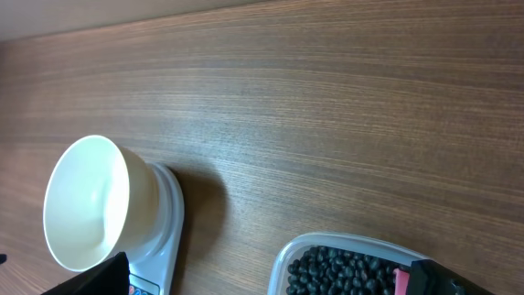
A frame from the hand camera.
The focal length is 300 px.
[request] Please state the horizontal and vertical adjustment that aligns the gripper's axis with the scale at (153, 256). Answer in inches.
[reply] It's 6in to the left and 8in down in the gripper's frame.
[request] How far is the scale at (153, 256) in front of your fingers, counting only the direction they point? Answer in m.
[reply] 0.24m forward.
